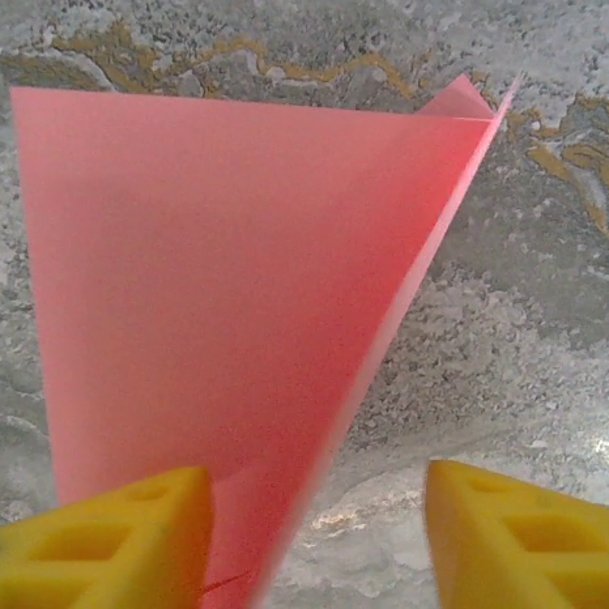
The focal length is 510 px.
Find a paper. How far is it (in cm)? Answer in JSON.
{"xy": [231, 252], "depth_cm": 10.5}
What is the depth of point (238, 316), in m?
0.107
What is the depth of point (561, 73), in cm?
10.0
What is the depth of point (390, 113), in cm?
10.2
